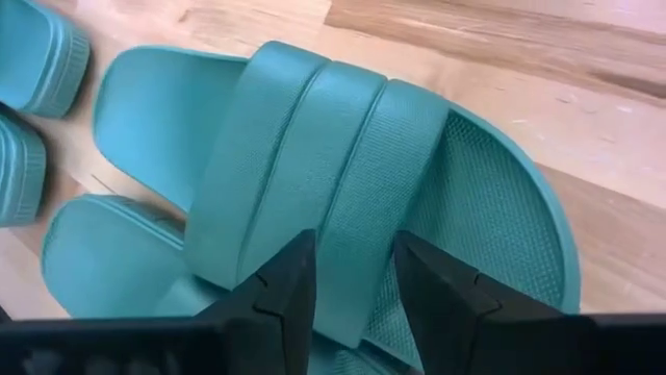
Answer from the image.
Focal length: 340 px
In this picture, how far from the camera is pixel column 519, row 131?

0.142 m

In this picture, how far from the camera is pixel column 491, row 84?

0.147 m

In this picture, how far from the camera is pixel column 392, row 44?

0.166 m

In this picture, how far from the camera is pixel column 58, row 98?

0.253 m

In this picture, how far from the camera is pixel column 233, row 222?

0.124 m

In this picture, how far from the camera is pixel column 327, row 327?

0.122 m

